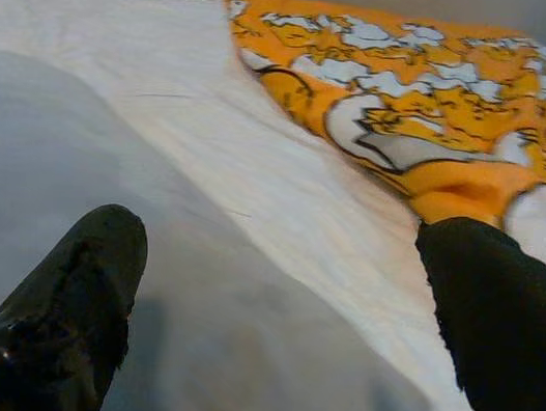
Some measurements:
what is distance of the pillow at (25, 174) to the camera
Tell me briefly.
The pillow at (25, 174) lies at roughly 16 centimeters from the camera.
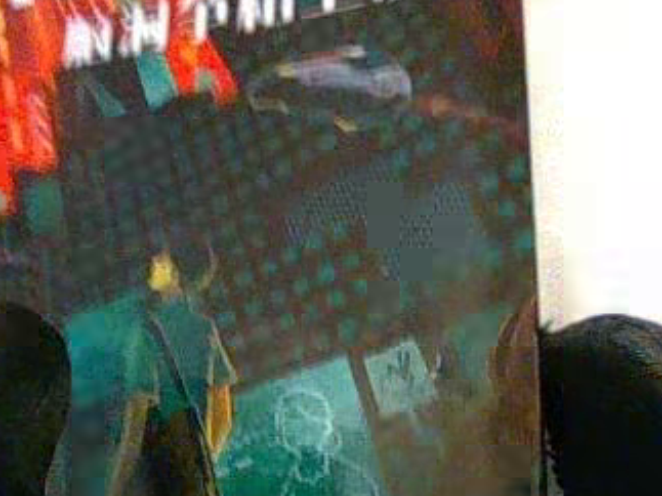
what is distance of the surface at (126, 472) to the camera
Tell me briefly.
The surface at (126, 472) lies at roughly 11 centimeters from the camera.
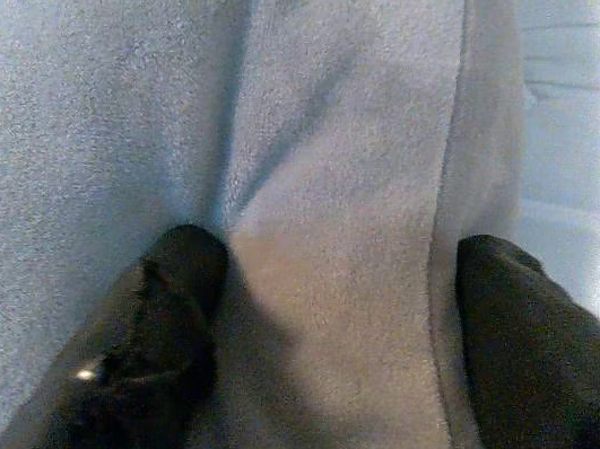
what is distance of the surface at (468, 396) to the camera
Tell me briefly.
The surface at (468, 396) lies at roughly 8 centimeters from the camera.
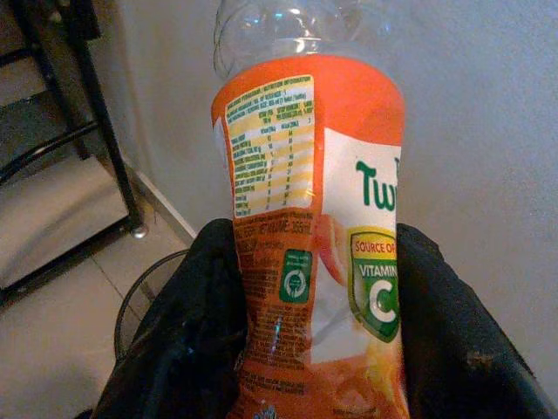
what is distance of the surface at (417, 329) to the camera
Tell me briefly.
The surface at (417, 329) lies at roughly 7 centimeters from the camera.
